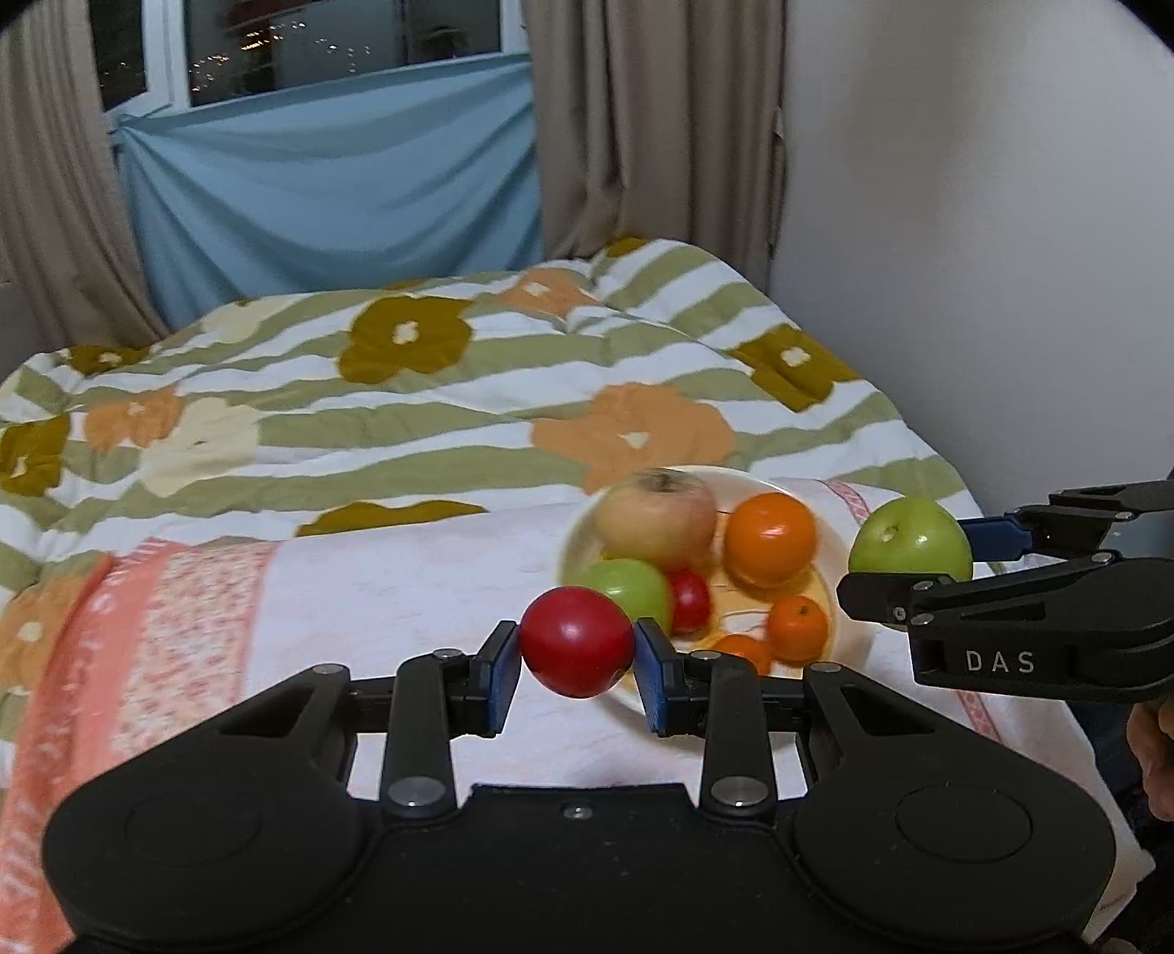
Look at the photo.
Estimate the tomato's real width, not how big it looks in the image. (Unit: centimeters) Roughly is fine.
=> 3
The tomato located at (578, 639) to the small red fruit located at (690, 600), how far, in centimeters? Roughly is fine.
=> 18
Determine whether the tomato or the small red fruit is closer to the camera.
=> tomato
